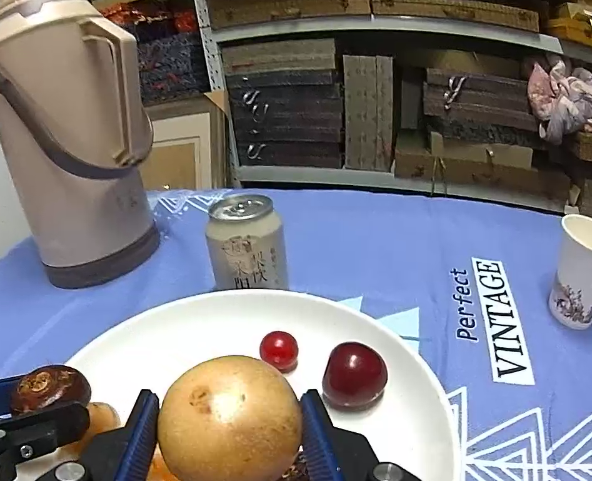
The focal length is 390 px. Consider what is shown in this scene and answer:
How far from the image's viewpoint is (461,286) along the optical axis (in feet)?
1.127

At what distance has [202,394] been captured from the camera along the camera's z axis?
0.095m

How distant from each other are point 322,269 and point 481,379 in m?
0.187

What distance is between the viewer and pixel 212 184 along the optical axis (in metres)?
1.299

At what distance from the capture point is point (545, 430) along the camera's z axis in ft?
0.651

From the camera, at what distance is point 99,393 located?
227mm

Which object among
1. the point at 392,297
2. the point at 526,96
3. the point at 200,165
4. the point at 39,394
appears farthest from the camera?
the point at 200,165

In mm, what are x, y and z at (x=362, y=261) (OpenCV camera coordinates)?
(68, 20, 389)

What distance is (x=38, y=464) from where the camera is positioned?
0.509ft

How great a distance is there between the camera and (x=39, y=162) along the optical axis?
1.043 ft

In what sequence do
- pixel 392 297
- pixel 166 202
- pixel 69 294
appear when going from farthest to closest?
1. pixel 166 202
2. pixel 69 294
3. pixel 392 297

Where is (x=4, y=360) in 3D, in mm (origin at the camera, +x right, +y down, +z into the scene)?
(-276, 107, 276)

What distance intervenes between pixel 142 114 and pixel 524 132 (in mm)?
1135

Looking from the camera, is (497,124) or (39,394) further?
(497,124)

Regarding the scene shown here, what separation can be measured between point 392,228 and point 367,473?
39.5cm

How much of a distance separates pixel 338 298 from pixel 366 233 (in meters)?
0.125

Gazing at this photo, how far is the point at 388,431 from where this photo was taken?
0.679 feet

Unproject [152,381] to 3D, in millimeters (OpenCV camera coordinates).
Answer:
(-102, 100, 247)

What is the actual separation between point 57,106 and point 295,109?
1.026 meters

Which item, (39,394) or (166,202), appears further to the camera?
(166,202)

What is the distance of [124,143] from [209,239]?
15.9 cm

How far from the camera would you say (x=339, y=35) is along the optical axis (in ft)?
3.701
